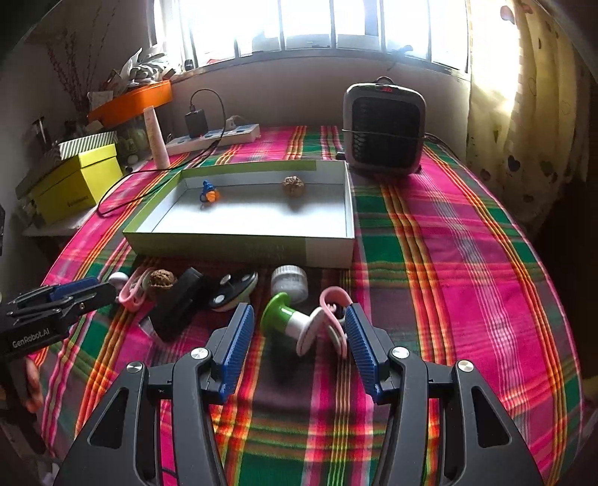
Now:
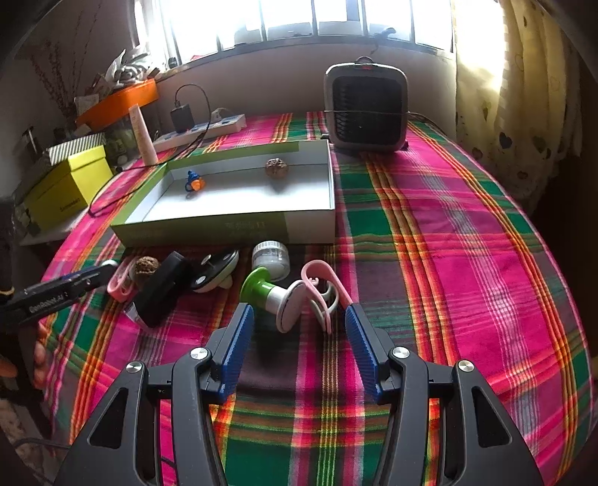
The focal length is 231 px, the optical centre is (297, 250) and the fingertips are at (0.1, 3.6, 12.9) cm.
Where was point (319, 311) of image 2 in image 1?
[336, 337]
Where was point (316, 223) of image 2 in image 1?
[334, 250]
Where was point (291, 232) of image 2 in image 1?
[310, 256]
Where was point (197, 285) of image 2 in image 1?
[216, 305]
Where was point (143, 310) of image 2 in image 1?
[160, 326]
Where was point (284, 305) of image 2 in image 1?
[306, 332]
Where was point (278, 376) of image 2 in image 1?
[294, 396]
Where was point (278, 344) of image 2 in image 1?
[294, 366]
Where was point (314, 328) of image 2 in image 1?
[328, 350]
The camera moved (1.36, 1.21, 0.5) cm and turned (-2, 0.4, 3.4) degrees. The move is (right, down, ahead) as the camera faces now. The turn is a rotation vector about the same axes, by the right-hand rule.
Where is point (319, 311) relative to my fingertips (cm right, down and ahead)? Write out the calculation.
Match in image 1: (336, 337)
Lens distortion: too large to triangulate
Estimated depth ≈ 13.5 cm
Right of the camera = (x - centre x) · depth / focal length = (319 - 297) · 13.5 / 231 = 1.3 cm
Down from the camera = (y - centre y) · depth / focal length = (311 - 250) · 13.5 / 231 = 3.6 cm
Offset = (right, down, depth) - fingertips = (1.3, 3.6, 13.5) - (0.1, 3.6, 12.9) = (1.2, 0.0, 0.6) cm
Is that point where the fingertips would close? maybe
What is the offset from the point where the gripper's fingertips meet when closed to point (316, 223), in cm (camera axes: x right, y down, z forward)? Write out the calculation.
Match in image 1: (334, 250)
Lens distortion: small
With the camera's turn undone = (334, 250) rotated by (2, -0.4, -3.4) degrees = (332, 240)
Parallax in y = 240 - 223 = 17 px
Pixels from centre = 240 - 250 = -10 px
Depth = (focal length · move down - pixels from centre · move ahead) / parallax = (231 · 1.21 - (-10) · 0.5) / 17 = (279.51 - (-5)) / 17 = 284.51 / 17 = 16.7 cm
Right of the camera = (x - centre x) · depth / focal length = (316 - 297) · 16.7 / 231 = 1.4 cm
Down from the camera = (y - centre y) · depth / focal length = (223 - 250) · 16.7 / 231 = -2.0 cm
Offset = (right, down, depth) - fingertips = (1.4, -2.0, 16.7) - (0.1, 3.6, 12.9) = (1.3, -5.6, 3.8) cm
Is that point where the fingertips would close? no
